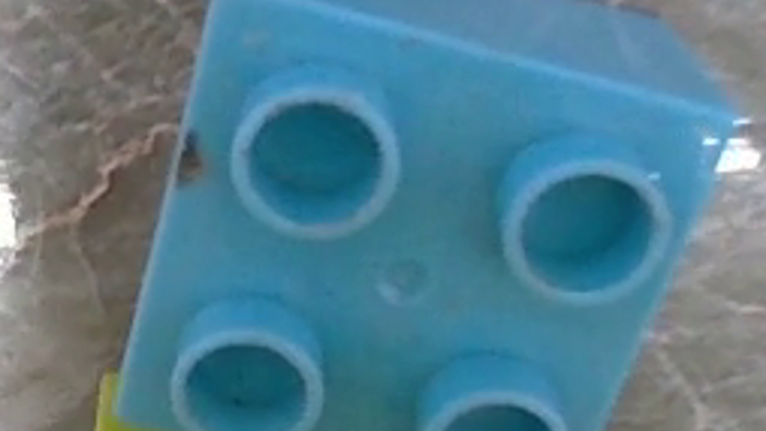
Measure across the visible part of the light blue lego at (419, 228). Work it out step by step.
Physical span ≈ 3.1 cm
Opposite edges: (180, 165), (661, 293)
Span in the image = √((661 − 180)² + (293 − 165)²) = 498 px
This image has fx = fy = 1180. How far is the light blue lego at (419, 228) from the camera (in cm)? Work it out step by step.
Depth = focal length × physical span ÷ span in the image = 1180 × 3.1 ÷ 498 = 7.3 cm
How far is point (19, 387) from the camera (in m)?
0.101
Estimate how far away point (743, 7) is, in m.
0.085
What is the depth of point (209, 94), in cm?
6.9
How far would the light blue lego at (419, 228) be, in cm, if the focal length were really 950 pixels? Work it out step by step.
Depth = focal length × physical span ÷ span in the image = 950 × 3.1 ÷ 498 = 5.9 cm
